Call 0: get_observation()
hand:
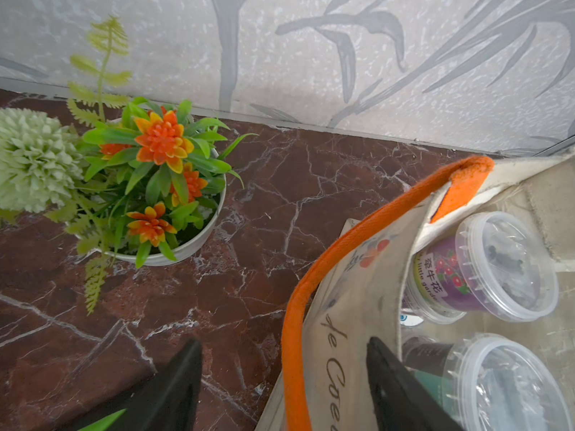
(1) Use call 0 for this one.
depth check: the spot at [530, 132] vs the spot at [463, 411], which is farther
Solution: I think the spot at [530, 132].
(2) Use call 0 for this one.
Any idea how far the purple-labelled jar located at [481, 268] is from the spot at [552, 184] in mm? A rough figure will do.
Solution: Close to 81 mm.
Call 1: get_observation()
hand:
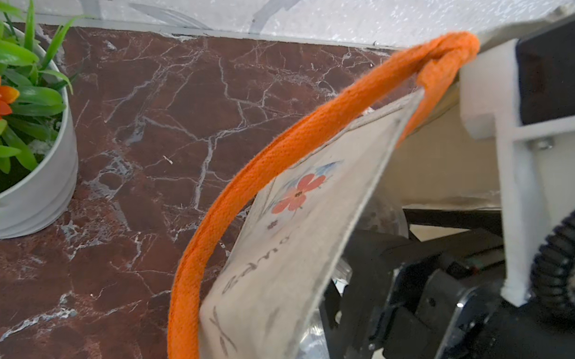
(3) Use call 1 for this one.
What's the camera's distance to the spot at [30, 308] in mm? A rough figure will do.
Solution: It's about 236 mm away.
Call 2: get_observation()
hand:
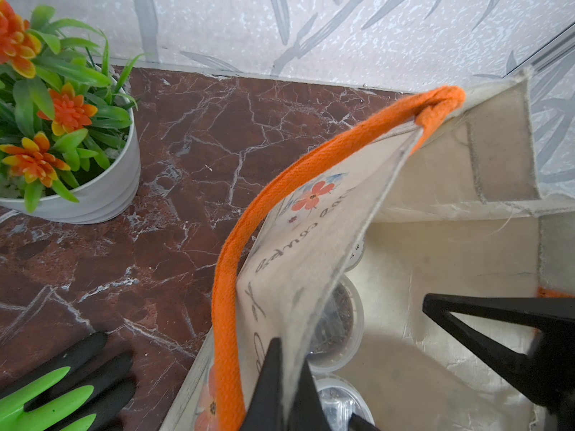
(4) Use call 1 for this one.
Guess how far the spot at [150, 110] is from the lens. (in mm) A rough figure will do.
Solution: The camera is 344 mm from the spot at [150, 110].
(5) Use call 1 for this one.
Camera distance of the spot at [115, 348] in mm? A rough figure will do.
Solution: 248 mm or so.
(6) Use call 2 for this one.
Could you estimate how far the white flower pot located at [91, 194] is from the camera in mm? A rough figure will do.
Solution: Around 191 mm.
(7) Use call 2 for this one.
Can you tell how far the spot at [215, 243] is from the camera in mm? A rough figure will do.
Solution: 311 mm, roughly.
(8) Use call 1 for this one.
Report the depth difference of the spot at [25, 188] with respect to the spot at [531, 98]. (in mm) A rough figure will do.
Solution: Roughly 63 mm farther from the camera.
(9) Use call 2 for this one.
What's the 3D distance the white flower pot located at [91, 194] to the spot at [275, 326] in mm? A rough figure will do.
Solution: Roughly 190 mm.
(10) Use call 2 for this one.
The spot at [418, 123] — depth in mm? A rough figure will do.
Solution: Looks like 105 mm.
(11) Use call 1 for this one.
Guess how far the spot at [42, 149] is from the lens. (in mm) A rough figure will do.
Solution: 189 mm from the camera.
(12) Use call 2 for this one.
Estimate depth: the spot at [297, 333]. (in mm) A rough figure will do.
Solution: About 78 mm from the camera.
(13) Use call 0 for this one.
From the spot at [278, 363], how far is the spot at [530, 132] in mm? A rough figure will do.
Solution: Somewhere around 728 mm.
